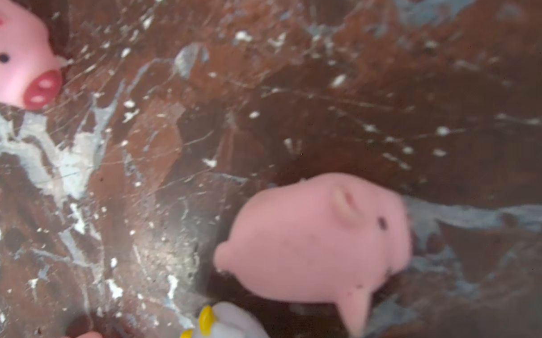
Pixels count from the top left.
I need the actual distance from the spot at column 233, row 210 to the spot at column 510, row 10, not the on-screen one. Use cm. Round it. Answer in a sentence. Going straight from the spot at column 233, row 210 to the spot at column 510, row 10 covers 9 centimetres.
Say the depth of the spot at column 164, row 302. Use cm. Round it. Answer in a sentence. The camera sees the spot at column 164, row 302 at a depth of 11 centimetres.
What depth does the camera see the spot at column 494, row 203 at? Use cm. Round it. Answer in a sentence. The depth of the spot at column 494, row 203 is 9 centimetres.
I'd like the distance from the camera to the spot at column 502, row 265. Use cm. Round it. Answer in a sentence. The distance between the lens and the spot at column 502, row 265 is 9 centimetres.
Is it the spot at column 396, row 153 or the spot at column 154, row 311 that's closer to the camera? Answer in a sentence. Comparing the spot at column 396, row 153 with the spot at column 154, row 311, the nearer to the camera is the spot at column 396, row 153.
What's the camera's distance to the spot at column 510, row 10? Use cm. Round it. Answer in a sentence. The range from the camera to the spot at column 510, row 10 is 8 centimetres.
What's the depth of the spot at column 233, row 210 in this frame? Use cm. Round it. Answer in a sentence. Seen from the camera, the spot at column 233, row 210 lies at a depth of 10 centimetres.
